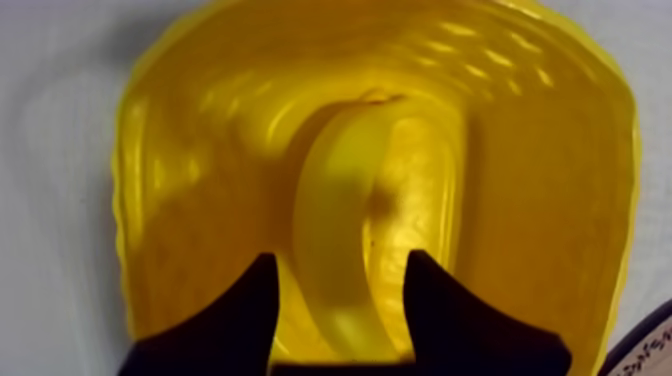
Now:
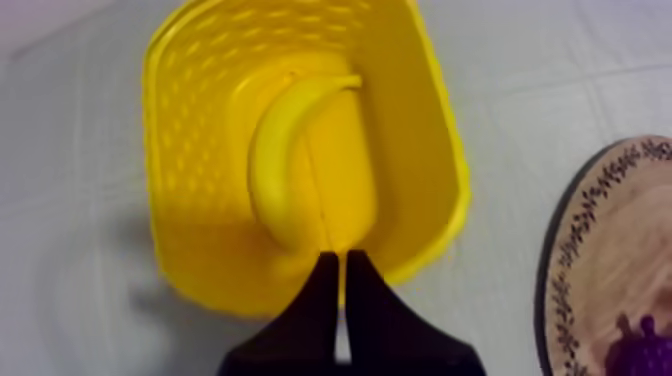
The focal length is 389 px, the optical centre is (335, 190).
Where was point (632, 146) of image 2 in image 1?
out of view
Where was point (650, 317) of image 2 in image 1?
out of view
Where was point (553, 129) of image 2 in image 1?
[651, 255]
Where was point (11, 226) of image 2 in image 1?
out of view
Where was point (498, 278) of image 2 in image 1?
out of view
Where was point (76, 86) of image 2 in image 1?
[46, 15]
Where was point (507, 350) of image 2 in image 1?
out of view
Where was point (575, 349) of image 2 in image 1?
out of view
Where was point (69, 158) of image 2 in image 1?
[29, 124]
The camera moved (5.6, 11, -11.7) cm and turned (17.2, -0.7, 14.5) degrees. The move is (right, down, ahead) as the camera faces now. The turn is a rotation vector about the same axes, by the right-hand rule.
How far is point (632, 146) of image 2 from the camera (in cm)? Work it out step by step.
Same point in image 1: out of view, so can't triangulate
Estimated depth: about 30.2 cm
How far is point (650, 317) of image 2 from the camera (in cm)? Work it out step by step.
Same point in image 1: out of view, so can't triangulate
Estimated depth: about 27.0 cm
